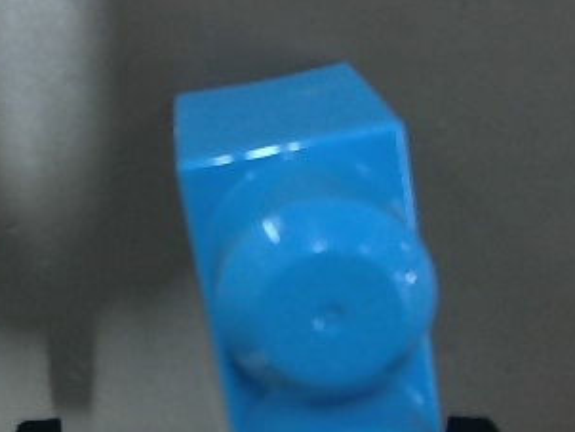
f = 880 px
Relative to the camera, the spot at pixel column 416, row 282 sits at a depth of twelve centimetres.
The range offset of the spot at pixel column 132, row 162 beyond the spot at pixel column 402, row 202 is three centimetres.
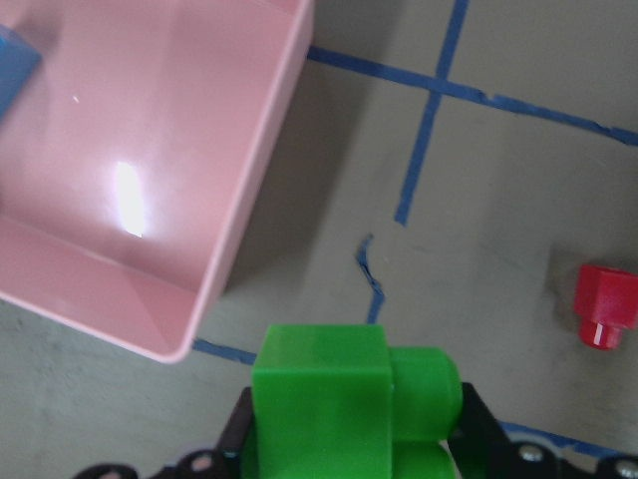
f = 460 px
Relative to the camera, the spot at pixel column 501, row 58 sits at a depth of thirty-four centimetres.
